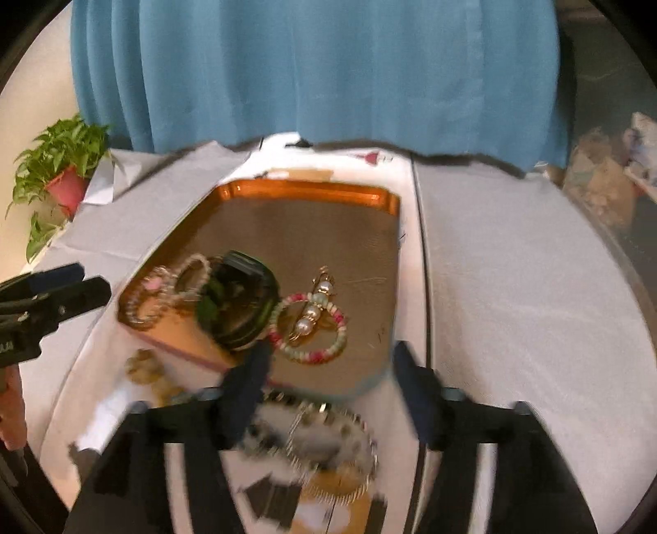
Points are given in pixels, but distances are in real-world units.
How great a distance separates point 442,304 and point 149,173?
69.4cm

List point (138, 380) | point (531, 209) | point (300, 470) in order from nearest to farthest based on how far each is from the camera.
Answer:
point (300, 470) < point (138, 380) < point (531, 209)

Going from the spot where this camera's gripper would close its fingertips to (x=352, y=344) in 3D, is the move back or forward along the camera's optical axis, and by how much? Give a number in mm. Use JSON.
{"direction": "forward", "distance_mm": 37}

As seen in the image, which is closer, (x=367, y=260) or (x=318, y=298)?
(x=318, y=298)

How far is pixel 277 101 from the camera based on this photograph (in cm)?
43.7

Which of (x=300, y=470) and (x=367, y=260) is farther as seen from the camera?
(x=367, y=260)

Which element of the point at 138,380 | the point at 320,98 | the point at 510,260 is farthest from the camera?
the point at 320,98

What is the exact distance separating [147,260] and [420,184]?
370 millimetres

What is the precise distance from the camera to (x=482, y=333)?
0.539 ft

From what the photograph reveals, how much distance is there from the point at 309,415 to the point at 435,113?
16.50 inches

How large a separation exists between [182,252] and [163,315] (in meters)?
0.091

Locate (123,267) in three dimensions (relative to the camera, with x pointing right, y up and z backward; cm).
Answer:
(-26.3, 1.4, -24.5)

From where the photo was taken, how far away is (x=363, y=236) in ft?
0.834

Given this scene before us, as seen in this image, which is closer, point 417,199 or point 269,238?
point 269,238

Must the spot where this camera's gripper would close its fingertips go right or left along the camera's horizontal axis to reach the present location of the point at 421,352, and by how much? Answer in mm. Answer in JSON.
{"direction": "right", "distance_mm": 62}

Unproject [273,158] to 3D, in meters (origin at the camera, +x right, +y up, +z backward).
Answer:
(-0.107, 0.229, -0.442)

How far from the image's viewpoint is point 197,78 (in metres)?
0.396

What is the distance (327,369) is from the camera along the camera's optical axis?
154 millimetres

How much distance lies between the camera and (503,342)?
0.156 meters

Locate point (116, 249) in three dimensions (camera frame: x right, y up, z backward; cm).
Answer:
(-31.8, 4.3, -27.8)

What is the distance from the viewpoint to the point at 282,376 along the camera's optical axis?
15.1 centimetres

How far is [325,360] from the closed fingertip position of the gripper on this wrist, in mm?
35

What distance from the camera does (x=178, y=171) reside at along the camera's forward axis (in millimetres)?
471

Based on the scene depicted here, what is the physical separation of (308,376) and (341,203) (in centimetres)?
22.0

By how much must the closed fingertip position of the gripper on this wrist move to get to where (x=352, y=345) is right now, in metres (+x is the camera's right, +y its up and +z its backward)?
(0.015, -0.009, -0.036)

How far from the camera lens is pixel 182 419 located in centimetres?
6.1

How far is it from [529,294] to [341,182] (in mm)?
256
